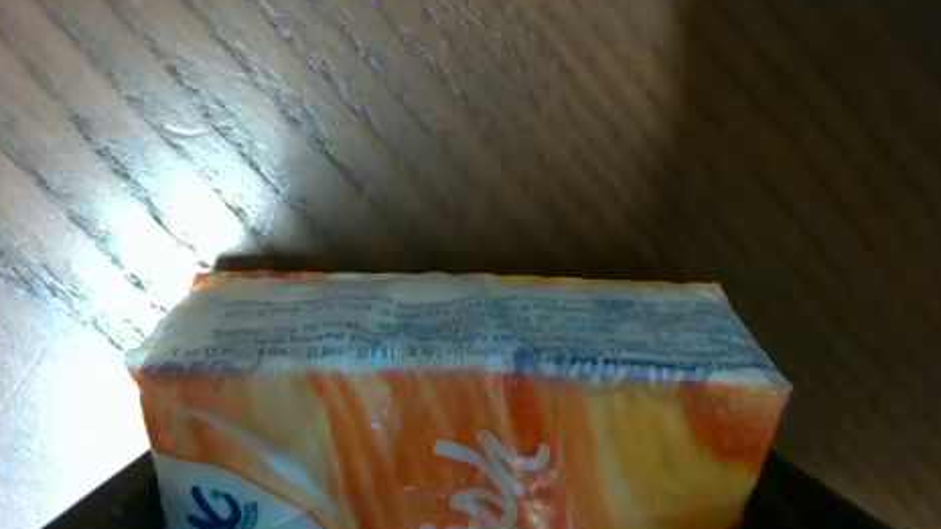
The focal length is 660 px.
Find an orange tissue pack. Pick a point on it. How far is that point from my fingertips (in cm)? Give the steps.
Where the fingertips would meet: pixel (428, 482), depth ≈ 9.5 cm
Orange tissue pack: pixel (457, 416), depth ≈ 6.8 cm
Ahead = object depth − fingertip depth = 6.8 − 9.5 = -2.7 cm
Right of the fingertips ≈ 0.3 cm
Down from the fingertips ≈ -1.7 cm
Straight-line distance = √(ahead² + right² + down²) = √((-2.7)² + 0.3² + (-1.7)²) = 3.2 cm
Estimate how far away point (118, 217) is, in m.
0.094
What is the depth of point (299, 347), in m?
0.070
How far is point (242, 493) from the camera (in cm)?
7.0
